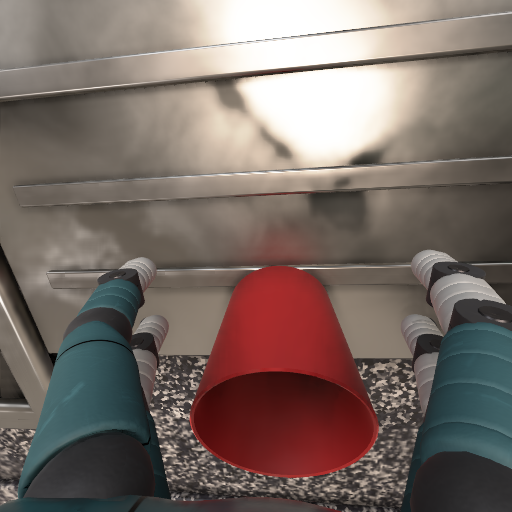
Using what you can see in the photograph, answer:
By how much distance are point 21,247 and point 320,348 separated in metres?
0.24

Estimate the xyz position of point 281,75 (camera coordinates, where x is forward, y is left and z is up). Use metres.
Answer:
(0.142, -0.015, 0.106)

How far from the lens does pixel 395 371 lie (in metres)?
0.23

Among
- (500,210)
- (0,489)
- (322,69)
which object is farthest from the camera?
(0,489)

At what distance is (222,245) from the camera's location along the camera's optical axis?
18.2cm

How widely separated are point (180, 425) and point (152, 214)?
0.25m

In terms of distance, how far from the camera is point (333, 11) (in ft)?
0.43

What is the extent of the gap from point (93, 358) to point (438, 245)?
20.2 centimetres

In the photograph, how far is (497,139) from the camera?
14.4 centimetres

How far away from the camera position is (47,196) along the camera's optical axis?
6.84 inches

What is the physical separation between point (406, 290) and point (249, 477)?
0.31 meters

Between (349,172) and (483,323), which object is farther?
(349,172)

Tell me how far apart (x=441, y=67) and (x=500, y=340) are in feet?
0.51

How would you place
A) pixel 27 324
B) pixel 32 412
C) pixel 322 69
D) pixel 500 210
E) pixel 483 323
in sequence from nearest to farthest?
pixel 483 323
pixel 322 69
pixel 500 210
pixel 27 324
pixel 32 412

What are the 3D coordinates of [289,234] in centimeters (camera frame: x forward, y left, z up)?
(17.5, -2.4, 1.6)

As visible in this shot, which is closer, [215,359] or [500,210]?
[215,359]

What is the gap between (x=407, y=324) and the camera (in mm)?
127

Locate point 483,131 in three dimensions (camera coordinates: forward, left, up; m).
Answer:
(0.143, -0.135, 0.074)

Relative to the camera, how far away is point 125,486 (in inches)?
1.44

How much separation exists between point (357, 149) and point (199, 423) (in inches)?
7.07

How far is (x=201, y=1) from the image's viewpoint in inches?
5.23

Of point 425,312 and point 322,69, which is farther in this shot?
point 425,312

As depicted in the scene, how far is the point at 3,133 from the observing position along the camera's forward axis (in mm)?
167
